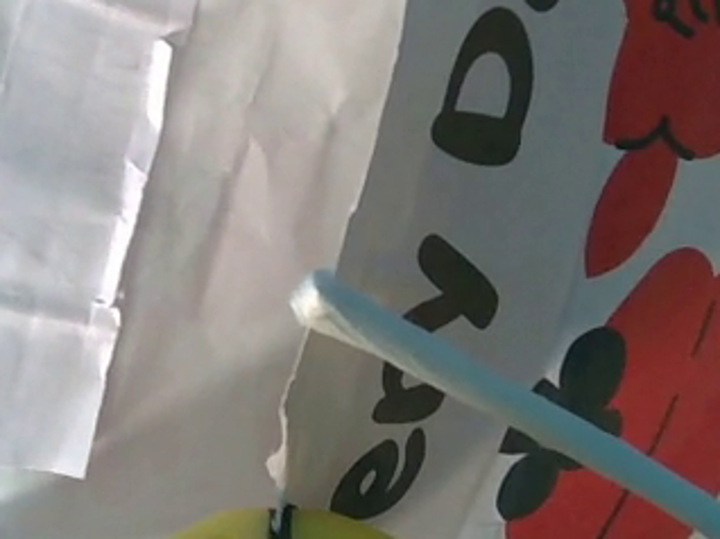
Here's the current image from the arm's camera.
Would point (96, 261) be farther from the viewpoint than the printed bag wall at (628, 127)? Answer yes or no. Yes.
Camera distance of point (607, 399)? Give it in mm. 138
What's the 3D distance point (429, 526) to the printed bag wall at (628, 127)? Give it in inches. 2.3
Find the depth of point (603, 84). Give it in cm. 11.7
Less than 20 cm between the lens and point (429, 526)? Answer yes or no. Yes.
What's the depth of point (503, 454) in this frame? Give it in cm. 12.4
